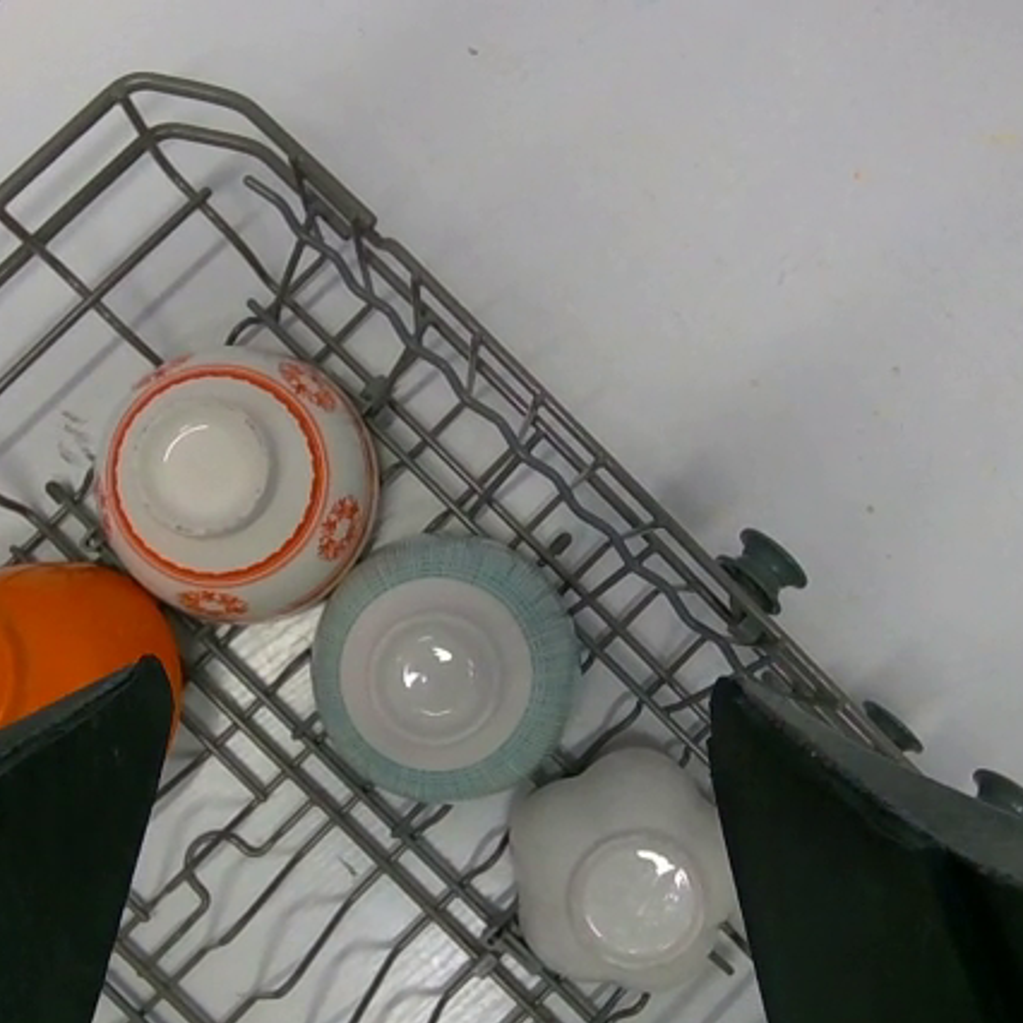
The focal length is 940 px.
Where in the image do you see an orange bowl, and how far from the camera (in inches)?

column 10, row 673, 13 inches

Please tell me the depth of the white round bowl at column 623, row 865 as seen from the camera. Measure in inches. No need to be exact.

14 inches

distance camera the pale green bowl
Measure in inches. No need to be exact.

13 inches

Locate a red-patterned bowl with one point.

column 234, row 481

